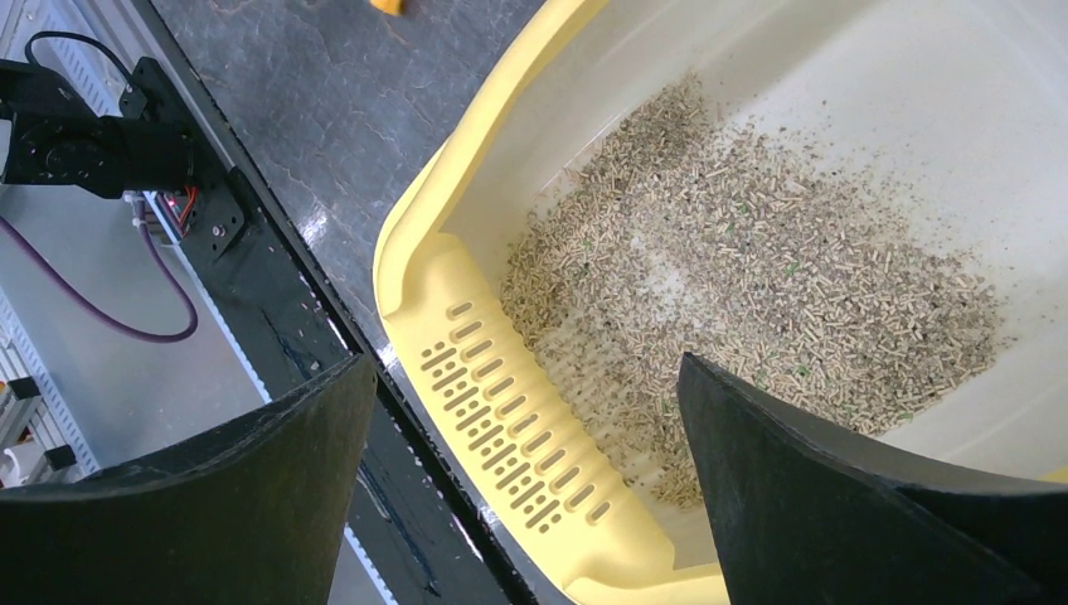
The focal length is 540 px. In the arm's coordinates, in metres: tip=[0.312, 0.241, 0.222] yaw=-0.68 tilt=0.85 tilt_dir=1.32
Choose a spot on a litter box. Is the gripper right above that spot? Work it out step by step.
Litter box: pixel (921, 82)
Spot straight below the gripper: (670, 290)
Offset right in the picture ≈ 0.122 m
Offset up in the picture ≈ 0.109 m
Picture right, in the arm's axes = (cos(yaw), sin(yaw)) = (cos(-0.68), sin(-0.68)) = (0.778, -0.629)
Picture up, in the arm's axes = (-sin(yaw), cos(yaw)) = (0.629, 0.778)
Move = offset right · picture right + offset up · picture up = 0.122 · (0.778, -0.629) + 0.109 · (0.629, 0.778) = (0.163, 0.008) m
New position = tip + move = (0.312, 0.241) + (0.163, 0.008) = (0.475, 0.249) m
Length of the move = √(0.163² + 0.008²) = 0.163 m
Lined up (within 0.02 m)? 0.163 ≥ 0.02, so no
